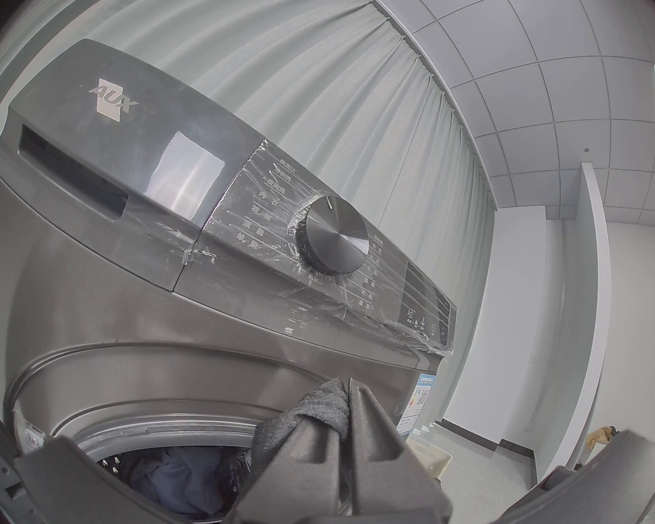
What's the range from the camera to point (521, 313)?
Roughly 64.3 inches
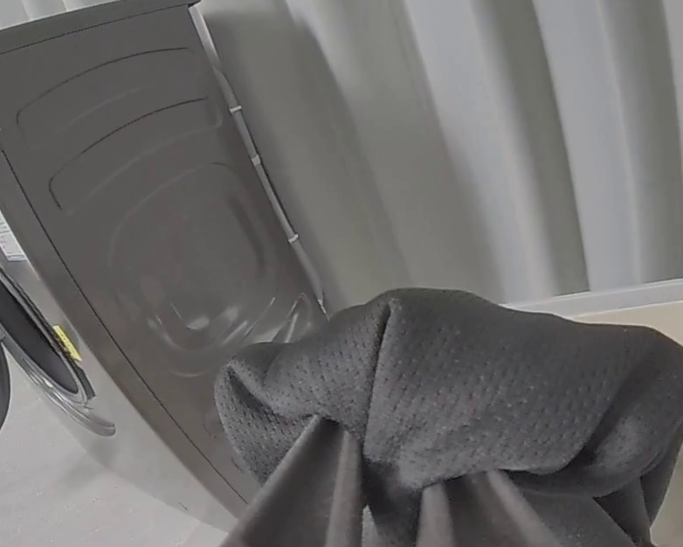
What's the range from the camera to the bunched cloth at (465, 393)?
Roughly 2.9 inches
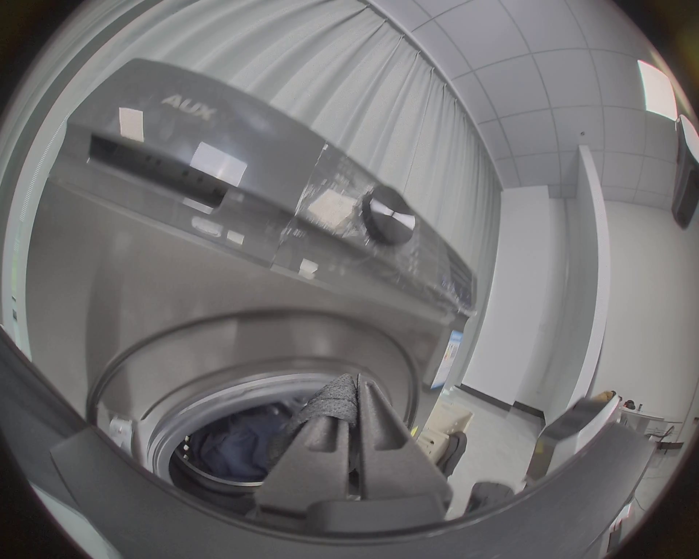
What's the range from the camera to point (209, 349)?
Roughly 4.7 inches
